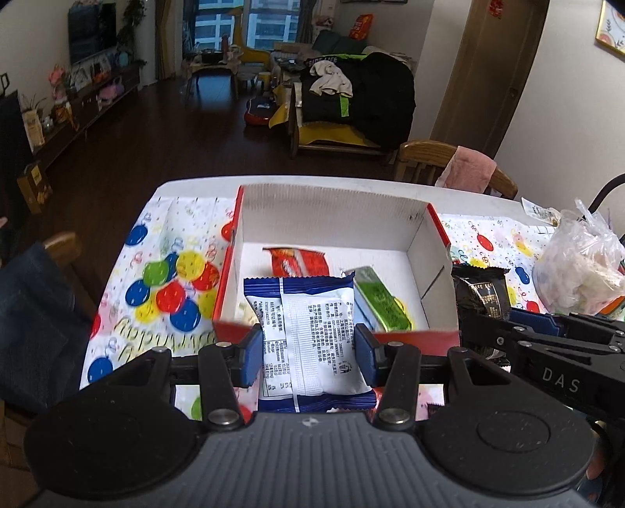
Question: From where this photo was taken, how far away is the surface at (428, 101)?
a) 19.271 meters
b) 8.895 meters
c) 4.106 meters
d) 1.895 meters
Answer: d

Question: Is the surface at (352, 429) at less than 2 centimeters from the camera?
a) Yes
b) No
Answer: b

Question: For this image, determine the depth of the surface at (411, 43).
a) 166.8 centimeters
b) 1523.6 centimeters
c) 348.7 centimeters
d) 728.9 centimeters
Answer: a

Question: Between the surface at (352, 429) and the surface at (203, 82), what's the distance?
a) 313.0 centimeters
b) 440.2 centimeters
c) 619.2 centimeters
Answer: b

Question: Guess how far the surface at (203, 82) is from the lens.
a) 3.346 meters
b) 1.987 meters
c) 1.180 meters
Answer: a

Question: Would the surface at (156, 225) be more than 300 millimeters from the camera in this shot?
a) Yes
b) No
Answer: a

